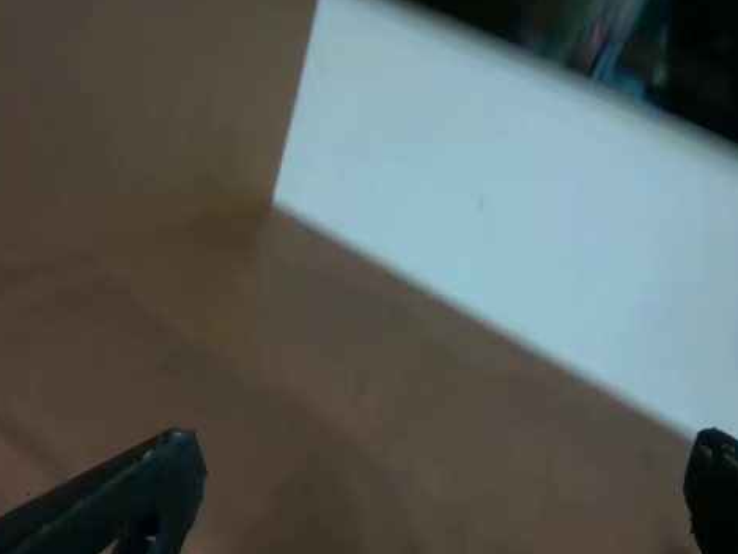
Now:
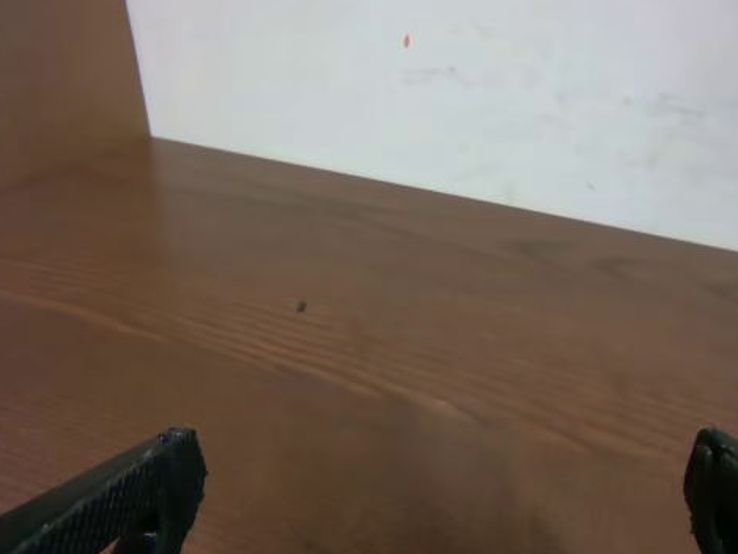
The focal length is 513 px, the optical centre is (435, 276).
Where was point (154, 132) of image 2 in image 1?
[274, 200]
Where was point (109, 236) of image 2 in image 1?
[239, 292]
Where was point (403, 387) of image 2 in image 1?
[414, 467]
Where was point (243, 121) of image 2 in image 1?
[342, 216]
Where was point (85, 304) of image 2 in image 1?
[224, 346]
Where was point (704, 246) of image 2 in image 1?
[651, 415]
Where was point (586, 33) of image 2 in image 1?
[604, 246]
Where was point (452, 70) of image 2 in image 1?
[505, 237]
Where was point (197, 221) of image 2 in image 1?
[297, 294]
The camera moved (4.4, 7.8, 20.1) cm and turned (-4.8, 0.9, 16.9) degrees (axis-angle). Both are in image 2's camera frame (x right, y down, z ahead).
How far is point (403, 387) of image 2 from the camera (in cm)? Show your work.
In image 1: (414, 467)
Lens distortion: small
With the camera's turn undone = (414, 467) rotated by (4.8, -0.9, -16.9) degrees = (455, 419)
Shift in x = 455 - 403 = 52 px
Pixels from centre = 455 - 435 = 20 px
Depth = (focal length * move right - pixels from centre * move ahead) / shift = (513 * 4.4 - 20 * 20.1) / 52 = (2257.2 - 402) / 52 = 1855.2 / 52 = 35.7 cm
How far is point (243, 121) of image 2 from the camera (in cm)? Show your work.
In image 1: (342, 216)
Lens distortion: small
With the camera's turn undone = (342, 216) rotated by (4.8, -0.9, -16.9) degrees = (313, 204)
Shift in y = 204 - 121 = 83 px
Pixels from centre = 204 - 276 = -72 px
Depth = (focal length * move down - pixels from centre * move ahead) / shift = (513 * 7.8 - (-72) * 20.1) / 83 = (4001.4 - (-1447.2)) / 83 = 5448.6 / 83 = 65.6 cm
